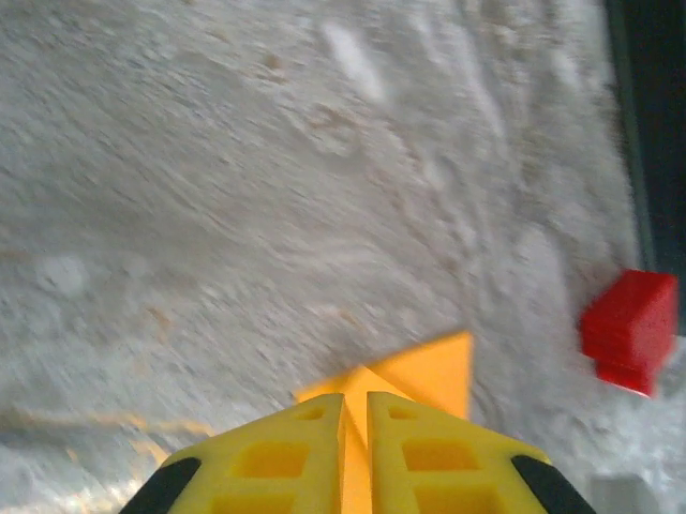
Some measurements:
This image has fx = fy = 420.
Operator: Teleop check — nudging the hand 20cm forward, would it still be short of the orange-yellow creased paper plane at (x=427, y=374)?
Robot: no
Operator: Should the end effector go left or right so it's aligned with the orange-yellow creased paper plane at (x=427, y=374)?
Robot: right
Operator: Which way to the red block at (x=627, y=327) from the tool tip, left or right?
Robot: right
